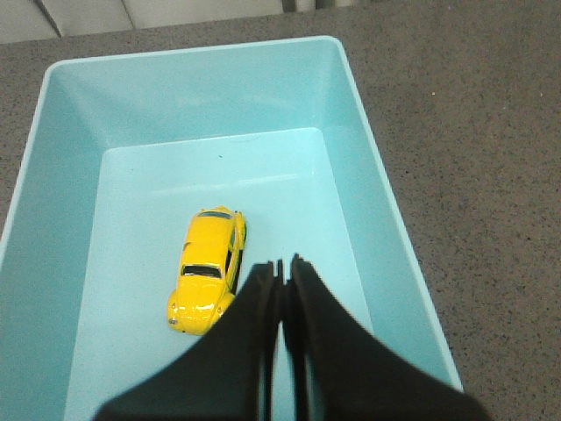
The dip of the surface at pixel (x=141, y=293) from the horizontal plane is 1 degree.
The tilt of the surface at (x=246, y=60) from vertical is 1 degree.
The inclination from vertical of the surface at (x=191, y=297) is 70 degrees.
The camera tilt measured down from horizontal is 57 degrees.
